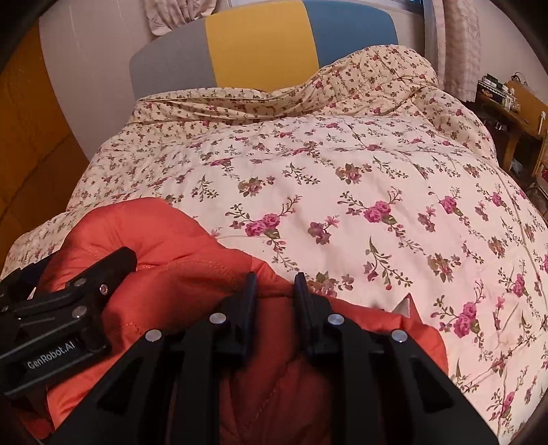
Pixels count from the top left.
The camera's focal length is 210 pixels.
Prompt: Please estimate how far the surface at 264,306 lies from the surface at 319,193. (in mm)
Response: 117 millimetres

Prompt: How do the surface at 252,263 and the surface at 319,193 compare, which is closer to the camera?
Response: the surface at 252,263

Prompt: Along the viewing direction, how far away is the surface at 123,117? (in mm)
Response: 940 millimetres

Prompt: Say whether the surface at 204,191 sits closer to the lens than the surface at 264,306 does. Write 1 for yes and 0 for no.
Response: 0

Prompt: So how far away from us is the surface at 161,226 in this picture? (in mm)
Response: 140 millimetres

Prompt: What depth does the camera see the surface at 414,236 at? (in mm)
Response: 142 millimetres

